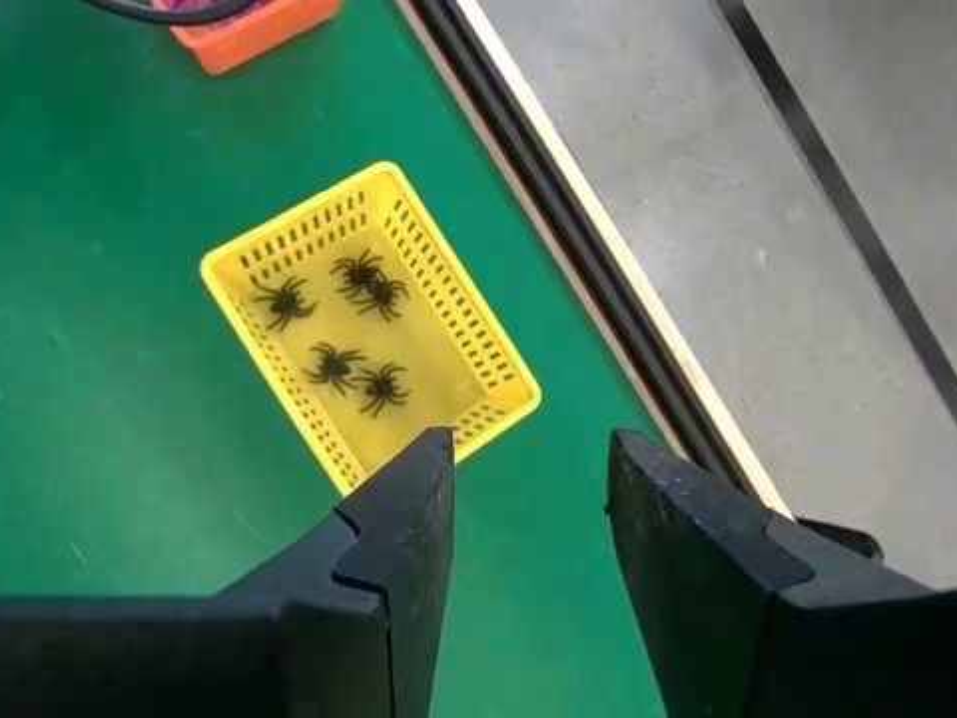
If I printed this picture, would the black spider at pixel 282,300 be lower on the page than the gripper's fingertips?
no

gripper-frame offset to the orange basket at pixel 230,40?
left: 146 millimeters, up: 92 millimeters, forward: 282 millimeters

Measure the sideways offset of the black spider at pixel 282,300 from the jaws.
left: 126 millimeters

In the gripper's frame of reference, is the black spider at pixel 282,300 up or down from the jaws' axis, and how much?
down: 44 millimeters

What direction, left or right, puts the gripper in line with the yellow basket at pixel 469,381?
left

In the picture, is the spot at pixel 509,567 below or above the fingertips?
below

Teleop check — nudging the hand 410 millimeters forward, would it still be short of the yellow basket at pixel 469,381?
no

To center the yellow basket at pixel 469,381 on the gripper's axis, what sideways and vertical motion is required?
left: 21 millimeters, down: 95 millimeters

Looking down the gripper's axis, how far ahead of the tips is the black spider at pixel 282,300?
260 millimeters

